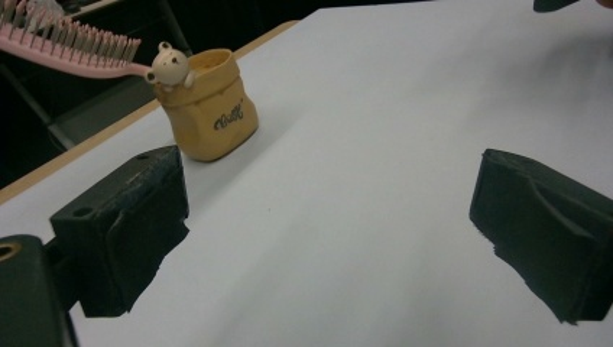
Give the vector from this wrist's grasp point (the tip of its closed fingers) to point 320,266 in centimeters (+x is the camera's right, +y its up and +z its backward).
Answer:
(0.3, -5.9, -7.7)

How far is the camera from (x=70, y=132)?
1458 millimetres

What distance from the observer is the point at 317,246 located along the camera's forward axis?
195 mm

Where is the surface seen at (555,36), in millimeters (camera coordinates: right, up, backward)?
(260, 143, -325)

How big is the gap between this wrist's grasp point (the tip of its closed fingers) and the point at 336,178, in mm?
133

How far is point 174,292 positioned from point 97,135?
1.245ft

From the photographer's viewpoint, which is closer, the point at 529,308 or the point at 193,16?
the point at 529,308

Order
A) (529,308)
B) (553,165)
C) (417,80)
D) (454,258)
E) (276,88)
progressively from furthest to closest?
(276,88) → (417,80) → (553,165) → (454,258) → (529,308)

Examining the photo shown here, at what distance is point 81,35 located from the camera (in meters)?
0.22

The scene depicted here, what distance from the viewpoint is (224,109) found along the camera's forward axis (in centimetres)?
27.8

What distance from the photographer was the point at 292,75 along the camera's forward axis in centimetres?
40.8

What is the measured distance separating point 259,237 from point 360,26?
0.41 m

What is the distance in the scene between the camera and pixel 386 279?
0.17 m

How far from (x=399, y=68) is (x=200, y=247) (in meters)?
0.28

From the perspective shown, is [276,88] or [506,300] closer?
[506,300]

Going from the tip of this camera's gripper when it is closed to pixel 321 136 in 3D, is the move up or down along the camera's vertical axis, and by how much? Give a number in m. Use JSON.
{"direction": "up", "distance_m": 0.029}

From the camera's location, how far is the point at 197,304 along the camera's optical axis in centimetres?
18.4

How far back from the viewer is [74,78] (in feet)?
4.69

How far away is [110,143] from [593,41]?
535 mm

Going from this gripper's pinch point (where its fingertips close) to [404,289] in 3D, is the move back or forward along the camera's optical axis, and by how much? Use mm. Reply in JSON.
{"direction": "forward", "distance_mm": 55}

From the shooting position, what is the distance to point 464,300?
151 mm

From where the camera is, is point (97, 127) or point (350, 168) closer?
point (350, 168)

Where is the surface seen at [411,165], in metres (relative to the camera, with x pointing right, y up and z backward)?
(0.077, 0.006, -0.231)

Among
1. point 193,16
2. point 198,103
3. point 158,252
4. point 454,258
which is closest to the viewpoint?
point 158,252

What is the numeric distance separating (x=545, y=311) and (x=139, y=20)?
75.41 inches

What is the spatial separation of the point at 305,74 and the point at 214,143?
0.18 m

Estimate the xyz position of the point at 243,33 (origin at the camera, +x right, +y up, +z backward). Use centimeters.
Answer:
(-49.5, 109.9, -246.0)
